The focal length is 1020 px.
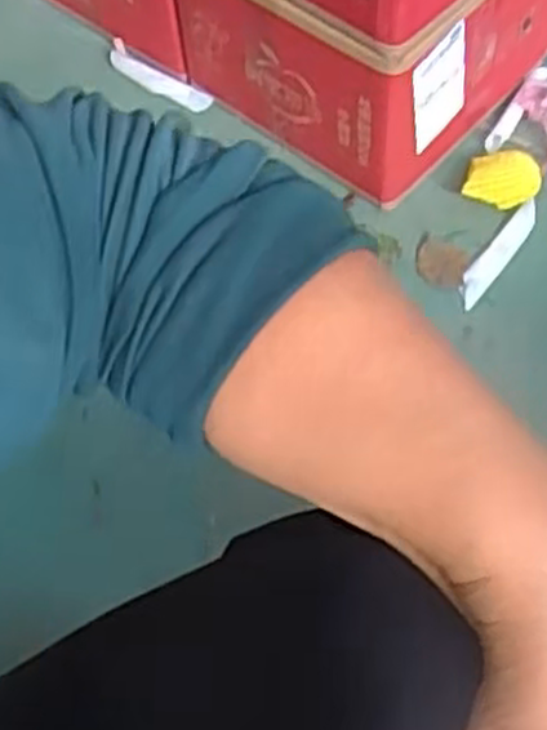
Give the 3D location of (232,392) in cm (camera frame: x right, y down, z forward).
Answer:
(-1.2, 0.8, 29.2)

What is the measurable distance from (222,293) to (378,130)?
2.382 feet

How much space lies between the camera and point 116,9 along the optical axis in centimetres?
117.1

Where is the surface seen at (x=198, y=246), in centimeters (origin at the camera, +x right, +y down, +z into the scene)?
(-2.1, -3.3, 28.9)

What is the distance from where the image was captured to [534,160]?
1059 millimetres

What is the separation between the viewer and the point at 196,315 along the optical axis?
29.6 cm

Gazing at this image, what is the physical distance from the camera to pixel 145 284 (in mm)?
295

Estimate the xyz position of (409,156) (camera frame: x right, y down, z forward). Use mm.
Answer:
(136, -209, 1027)

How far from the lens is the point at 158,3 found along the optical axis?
1.108 meters

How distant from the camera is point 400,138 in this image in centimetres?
99.5

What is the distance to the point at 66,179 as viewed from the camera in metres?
0.293

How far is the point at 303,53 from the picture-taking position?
3.226 feet

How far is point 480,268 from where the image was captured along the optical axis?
1058mm

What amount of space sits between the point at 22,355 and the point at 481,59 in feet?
2.899
